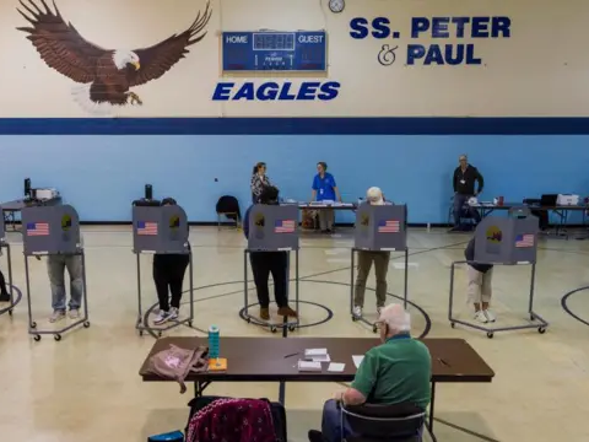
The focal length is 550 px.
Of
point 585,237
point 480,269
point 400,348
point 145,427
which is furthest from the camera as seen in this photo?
point 585,237

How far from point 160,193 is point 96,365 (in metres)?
8.12

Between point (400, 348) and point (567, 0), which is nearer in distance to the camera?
point (400, 348)

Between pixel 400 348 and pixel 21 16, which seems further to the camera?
pixel 21 16

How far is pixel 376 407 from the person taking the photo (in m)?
2.67

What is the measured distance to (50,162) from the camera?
12.4 m

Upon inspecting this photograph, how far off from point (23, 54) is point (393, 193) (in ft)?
29.1

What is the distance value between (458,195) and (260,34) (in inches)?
219

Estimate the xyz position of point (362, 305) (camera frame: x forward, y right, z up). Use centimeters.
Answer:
(635, 79, -97)

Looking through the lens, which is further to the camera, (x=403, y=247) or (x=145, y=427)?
(x=403, y=247)

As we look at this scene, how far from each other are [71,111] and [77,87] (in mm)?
541

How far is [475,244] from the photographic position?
227 inches

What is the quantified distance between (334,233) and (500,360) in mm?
6773

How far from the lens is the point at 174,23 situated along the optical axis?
11.9 meters

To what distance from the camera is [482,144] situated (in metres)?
12.4

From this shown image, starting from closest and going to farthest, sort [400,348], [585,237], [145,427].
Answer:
[400,348] < [145,427] < [585,237]

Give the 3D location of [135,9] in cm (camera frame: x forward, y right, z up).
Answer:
(1188, -349, 465)

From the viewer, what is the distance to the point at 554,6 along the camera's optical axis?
11861 millimetres

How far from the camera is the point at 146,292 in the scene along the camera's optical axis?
283 inches

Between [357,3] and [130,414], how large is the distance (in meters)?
10.3

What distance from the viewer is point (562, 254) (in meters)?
9.92

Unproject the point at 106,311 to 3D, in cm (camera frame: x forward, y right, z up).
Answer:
(640, -223, -107)

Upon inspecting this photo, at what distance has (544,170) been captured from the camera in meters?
12.5
